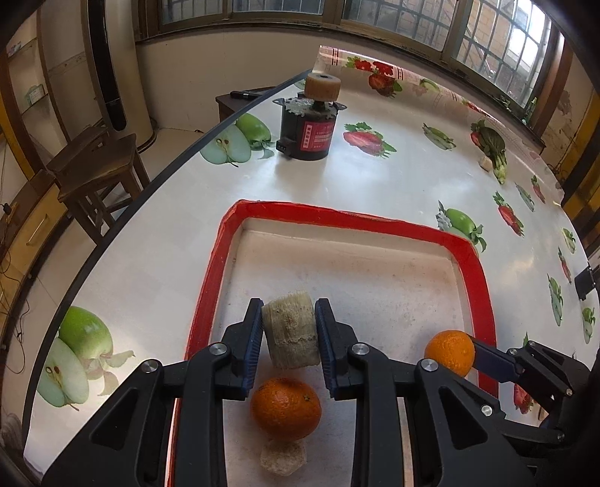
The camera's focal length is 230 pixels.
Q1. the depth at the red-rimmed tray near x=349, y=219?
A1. 6.3 in

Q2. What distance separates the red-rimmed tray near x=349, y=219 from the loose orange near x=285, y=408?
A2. 5.0 in

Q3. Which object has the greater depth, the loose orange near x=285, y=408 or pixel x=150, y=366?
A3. The loose orange near x=285, y=408

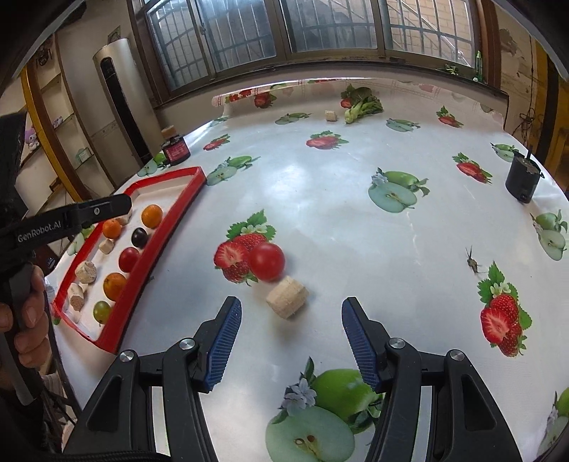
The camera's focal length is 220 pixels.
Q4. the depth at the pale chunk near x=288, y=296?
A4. 6.1 in

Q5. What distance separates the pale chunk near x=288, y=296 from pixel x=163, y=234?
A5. 7.2 in

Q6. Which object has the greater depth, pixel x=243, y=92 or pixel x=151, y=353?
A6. Pixel x=243, y=92

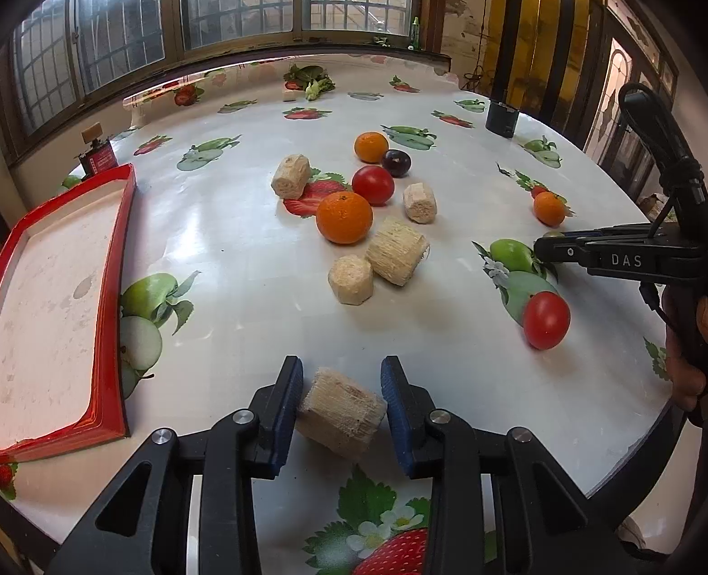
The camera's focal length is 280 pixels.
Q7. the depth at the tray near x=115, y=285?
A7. 5.2 in

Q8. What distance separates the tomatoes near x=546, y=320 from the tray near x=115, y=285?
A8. 10.3 in

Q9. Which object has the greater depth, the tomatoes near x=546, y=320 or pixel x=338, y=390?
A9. The tomatoes near x=546, y=320

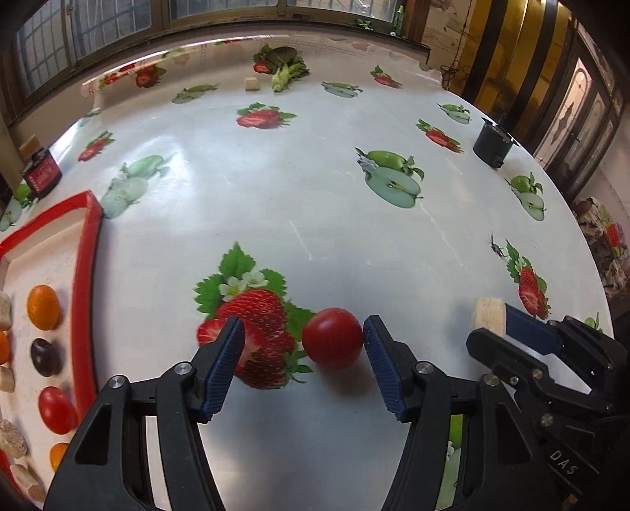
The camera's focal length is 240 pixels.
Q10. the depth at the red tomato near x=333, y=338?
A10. 4.3 in

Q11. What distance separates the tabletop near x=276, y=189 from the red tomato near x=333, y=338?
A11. 5.3 in

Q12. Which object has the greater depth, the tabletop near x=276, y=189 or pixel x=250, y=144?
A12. Pixel x=250, y=144

